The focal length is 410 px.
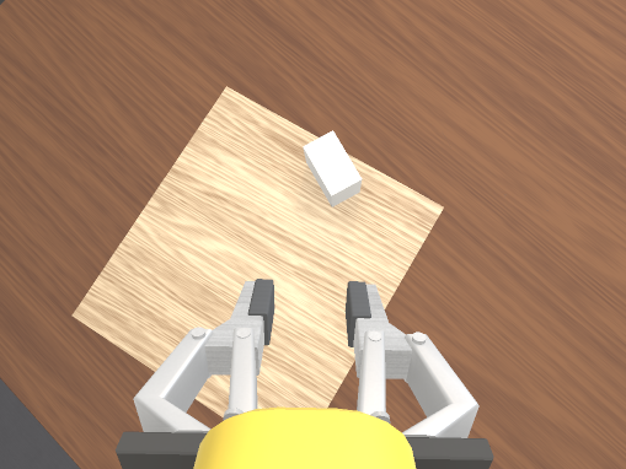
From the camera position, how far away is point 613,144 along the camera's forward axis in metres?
0.441

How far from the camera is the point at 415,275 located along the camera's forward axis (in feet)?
1.405

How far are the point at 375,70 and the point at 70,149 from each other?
1.201 ft

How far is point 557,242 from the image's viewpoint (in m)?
0.425

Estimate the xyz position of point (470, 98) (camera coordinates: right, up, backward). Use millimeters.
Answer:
(178, 153, -461)

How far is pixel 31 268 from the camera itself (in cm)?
45.6

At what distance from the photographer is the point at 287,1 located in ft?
1.635

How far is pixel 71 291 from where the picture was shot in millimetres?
448

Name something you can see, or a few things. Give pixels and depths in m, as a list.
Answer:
- block [332,168]: 0.405 m

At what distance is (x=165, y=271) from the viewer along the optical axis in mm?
443

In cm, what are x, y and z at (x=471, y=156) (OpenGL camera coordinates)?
(17.5, 8.6, -44.8)

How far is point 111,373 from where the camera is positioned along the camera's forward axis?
429 mm

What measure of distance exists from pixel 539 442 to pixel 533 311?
0.128 metres

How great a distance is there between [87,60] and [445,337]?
52.3 cm
